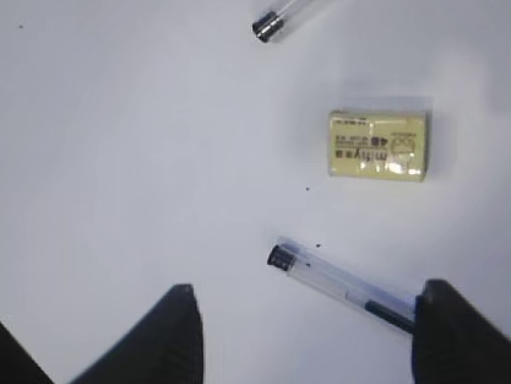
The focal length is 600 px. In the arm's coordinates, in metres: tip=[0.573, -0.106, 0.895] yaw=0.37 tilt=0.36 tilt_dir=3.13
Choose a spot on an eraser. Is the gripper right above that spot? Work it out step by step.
Eraser: pixel (378, 144)
Going straight down, the gripper lands at: (382, 180)
Offset right in the picture: about -0.002 m
Offset up in the picture: about 0.012 m
Picture right, in the arm's axes = (cos(yaw), sin(yaw)) = (cos(0.37), sin(0.37)) = (0.932, 0.362)
Picture up, in the arm's axes = (-sin(yaw), cos(yaw)) = (-0.362, 0.932)
Move = offset right * picture right + offset up * picture up = -0.002 * (0.932, 0.362) + 0.012 * (-0.362, 0.932) = (-0.006, 0.010) m
Target = tip + move = (0.573, -0.106) + (-0.006, 0.010) = (0.567, -0.096) m
Distance to move = sqrt((-0.006)^2 + 0.010^2) = 0.012 m
Lined up (within 0.02 m)? 0.012 < 0.02, so yes
